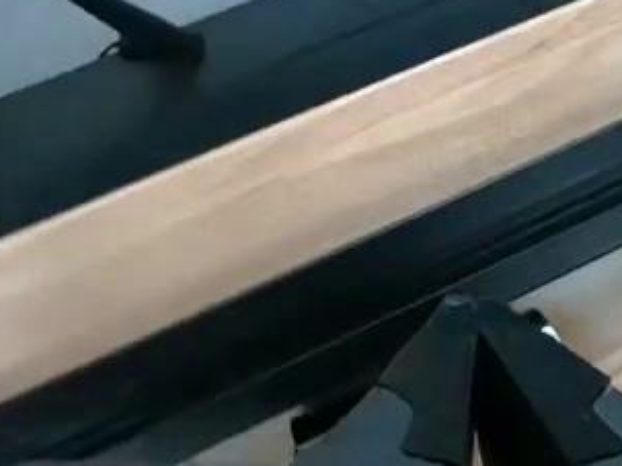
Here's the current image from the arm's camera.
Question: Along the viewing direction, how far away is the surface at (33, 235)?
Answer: Roughly 101 millimetres.

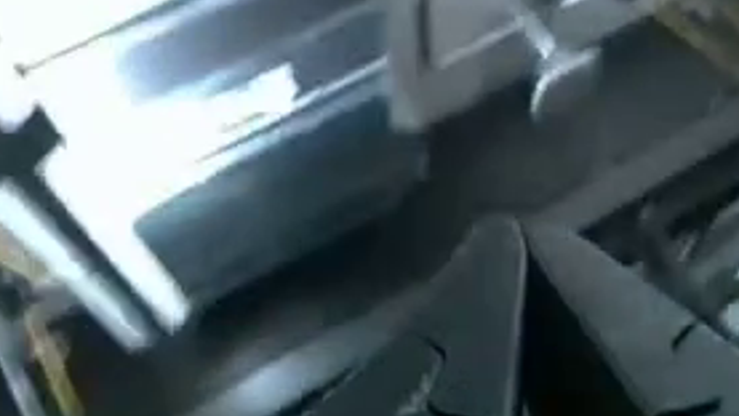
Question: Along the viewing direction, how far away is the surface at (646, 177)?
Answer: Roughly 2428 millimetres.

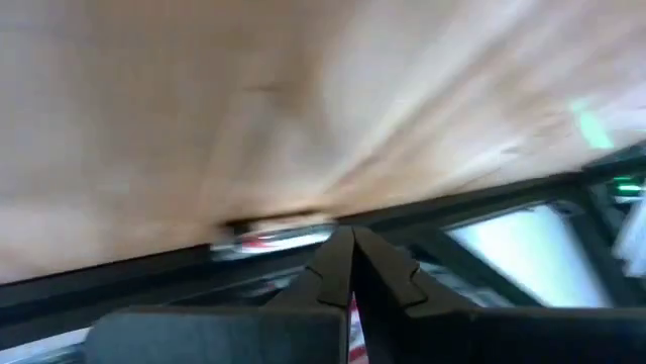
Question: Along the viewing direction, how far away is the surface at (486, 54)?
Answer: Roughly 73 millimetres.

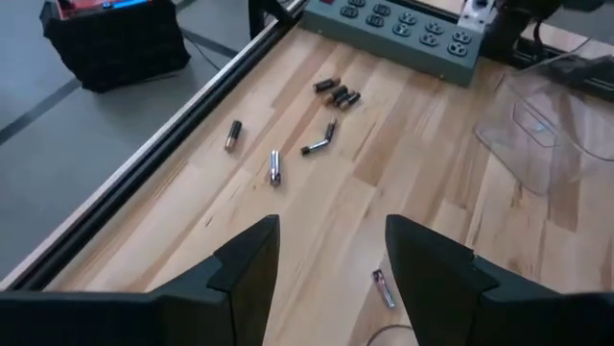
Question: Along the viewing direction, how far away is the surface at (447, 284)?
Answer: Roughly 70 millimetres.

